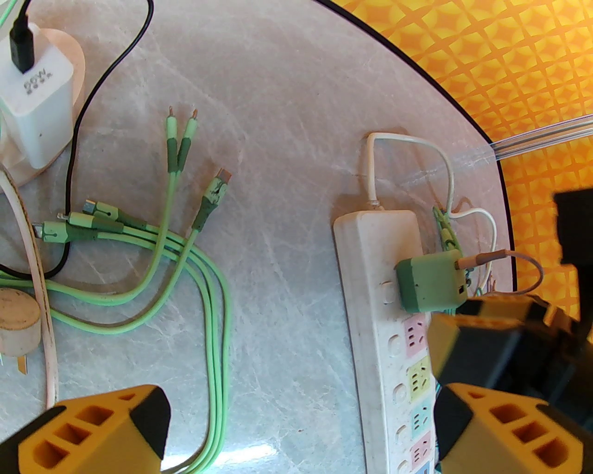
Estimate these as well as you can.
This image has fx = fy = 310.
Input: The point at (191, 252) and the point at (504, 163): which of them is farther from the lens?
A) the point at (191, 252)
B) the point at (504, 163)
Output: B
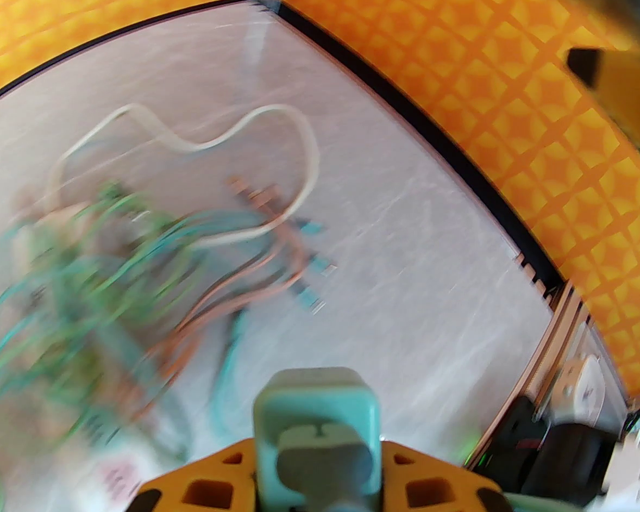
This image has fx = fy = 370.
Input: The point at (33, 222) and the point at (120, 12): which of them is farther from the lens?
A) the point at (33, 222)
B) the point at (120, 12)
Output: B
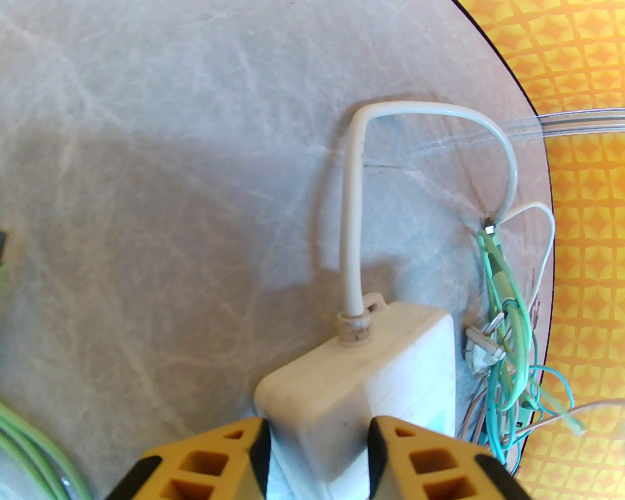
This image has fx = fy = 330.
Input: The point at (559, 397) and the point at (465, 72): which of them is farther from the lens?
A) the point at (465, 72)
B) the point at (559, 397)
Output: B
